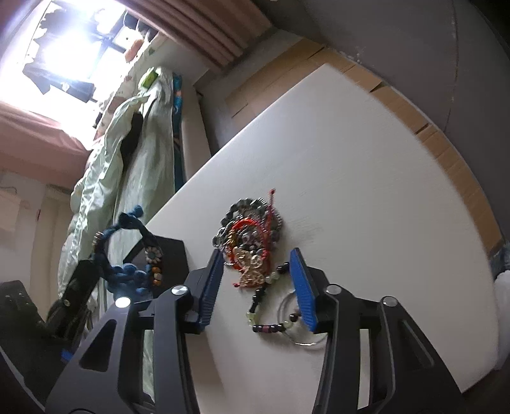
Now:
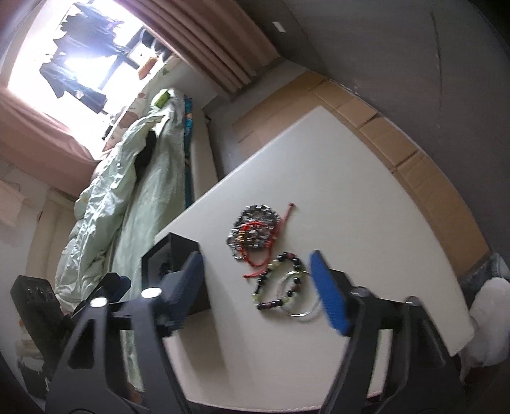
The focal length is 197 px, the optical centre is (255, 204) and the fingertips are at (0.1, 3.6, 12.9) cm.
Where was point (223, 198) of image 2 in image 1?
[208, 188]
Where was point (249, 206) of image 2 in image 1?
[239, 199]
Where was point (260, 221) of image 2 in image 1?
[253, 220]
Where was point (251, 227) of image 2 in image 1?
[242, 227]
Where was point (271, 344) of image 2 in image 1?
[272, 371]
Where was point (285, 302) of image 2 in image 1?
[288, 328]
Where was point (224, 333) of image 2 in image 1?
[219, 353]
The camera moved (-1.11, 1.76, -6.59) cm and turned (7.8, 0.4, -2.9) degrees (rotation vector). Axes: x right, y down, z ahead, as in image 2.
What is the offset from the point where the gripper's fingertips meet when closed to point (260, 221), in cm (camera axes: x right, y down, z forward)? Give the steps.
Same point in image 1: (253, 220)
Lens distortion: small
With the camera's turn undone = (253, 220) rotated by (-7.8, -0.4, 2.9) degrees = (250, 247)
Parallax in y = 247 - 221 = 26 px
Pixels from centre = 247 - 204 = 43 px
Depth = (focal length * move down - pixels from centre * move ahead) / parallax = (197 * 1.76 - 43 * (-6.59)) / 26 = (346.72 - (-283.37)) / 26 = 630.09 / 26 = 24.2 cm
Right of the camera = (x - centre x) * depth / focal length = (260 - 255) * 24.2 / 197 = 0.6 cm
Down from the camera = (y - centre y) * depth / focal length = (221 - 204) * 24.2 / 197 = 2.1 cm
From the fingertips = (right, down, depth) - fingertips = (0.6, 2.1, 24.2) - (0.1, 3.6, 12.9) = (0.5, -1.5, 11.3) cm
Would the fingertips close on that exact spot? no
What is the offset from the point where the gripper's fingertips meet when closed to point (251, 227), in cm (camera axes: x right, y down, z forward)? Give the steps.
Same point in image 1: (242, 227)
Lens distortion: small
With the camera's turn undone = (242, 227) rotated by (-7.8, -0.4, 2.9) degrees = (238, 254)
Parallax in y = 254 - 227 = 27 px
Pixels from centre = 254 - 204 = 50 px
Depth = (focal length * move down - pixels from centre * move ahead) / parallax = (197 * 1.76 - 50 * (-6.59)) / 27 = (346.72 - (-329.5)) / 27 = 676.22 / 27 = 25.0 cm
Right of the camera = (x - centre x) * depth / focal length = (251 - 255) * 25.0 / 197 = -0.5 cm
Down from the camera = (y - centre y) * depth / focal length = (227 - 204) * 25.0 / 197 = 2.9 cm
From the fingertips = (right, down, depth) - fingertips = (-0.5, 2.9, 25.0) - (0.1, 3.6, 12.9) = (-0.6, -0.7, 12.1) cm
Would the fingertips close on that exact spot? no
